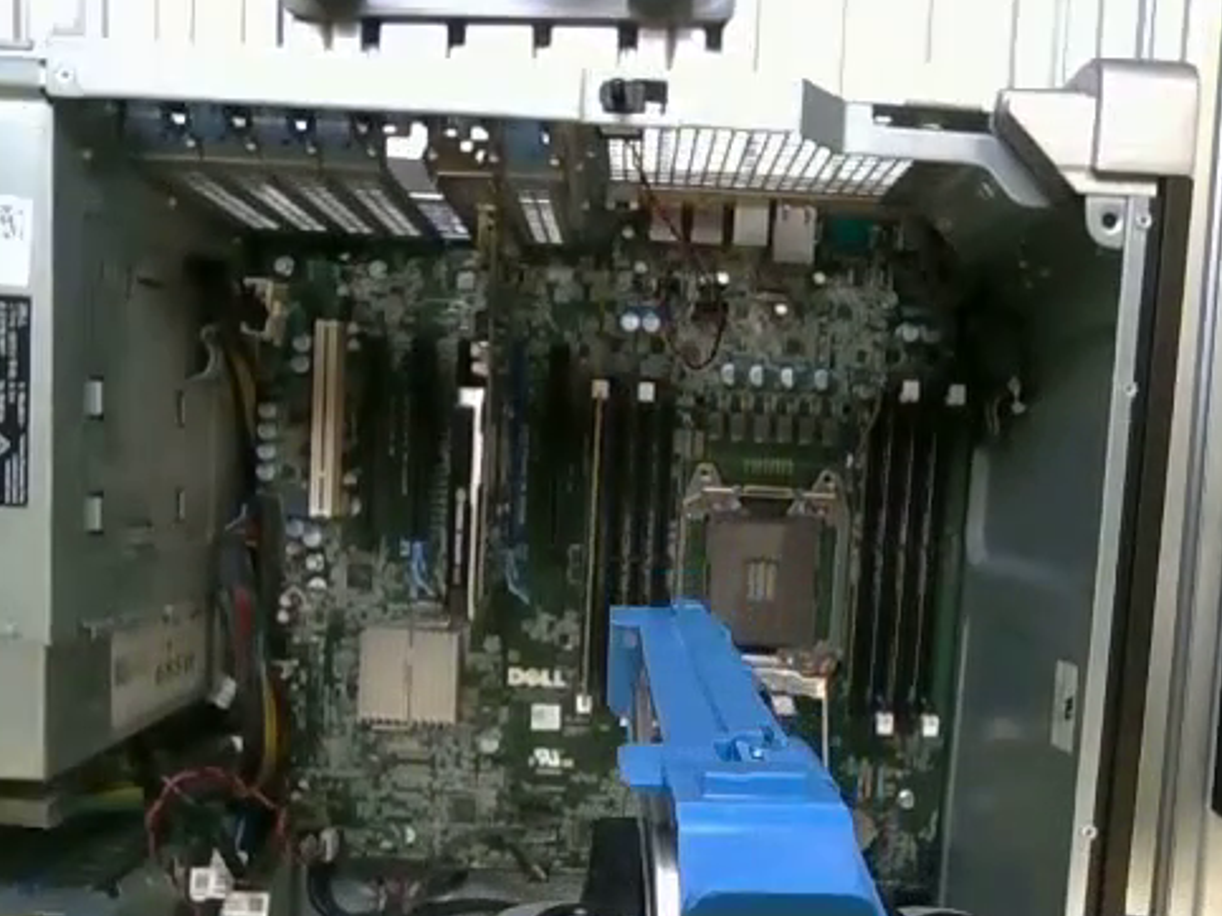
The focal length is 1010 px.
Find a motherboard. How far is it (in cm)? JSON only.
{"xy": [514, 444], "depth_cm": 45.3}
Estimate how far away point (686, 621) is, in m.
0.215
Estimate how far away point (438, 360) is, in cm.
45.1
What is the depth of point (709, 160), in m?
0.349
